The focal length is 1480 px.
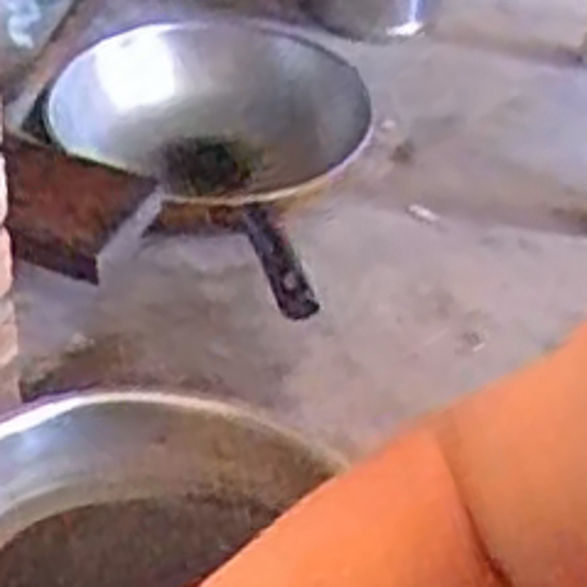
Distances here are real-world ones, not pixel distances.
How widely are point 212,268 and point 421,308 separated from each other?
201mm

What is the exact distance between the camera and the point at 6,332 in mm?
1108

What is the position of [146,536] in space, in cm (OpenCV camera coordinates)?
(-10.9, 18.0, 109.1)

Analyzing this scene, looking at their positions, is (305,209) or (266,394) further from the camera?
(305,209)

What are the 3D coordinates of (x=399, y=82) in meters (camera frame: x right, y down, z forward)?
(0.110, -0.223, 1.590)

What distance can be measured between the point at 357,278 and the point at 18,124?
1.344 feet

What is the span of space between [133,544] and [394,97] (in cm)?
66.0

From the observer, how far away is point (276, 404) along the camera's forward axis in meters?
1.164

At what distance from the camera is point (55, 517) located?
104.9 cm

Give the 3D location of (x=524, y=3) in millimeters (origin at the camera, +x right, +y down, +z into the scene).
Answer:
(297, -376, 1967)

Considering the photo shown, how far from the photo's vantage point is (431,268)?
131.1 centimetres

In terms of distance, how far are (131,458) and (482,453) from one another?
68.1cm

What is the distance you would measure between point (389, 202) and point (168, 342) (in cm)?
29.0

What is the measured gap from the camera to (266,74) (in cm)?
160.8

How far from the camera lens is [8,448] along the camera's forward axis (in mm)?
1035

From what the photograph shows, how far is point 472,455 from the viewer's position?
16.66 inches

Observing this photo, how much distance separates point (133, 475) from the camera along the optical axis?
1082 mm

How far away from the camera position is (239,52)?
1.614m

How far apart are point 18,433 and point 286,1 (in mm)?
811
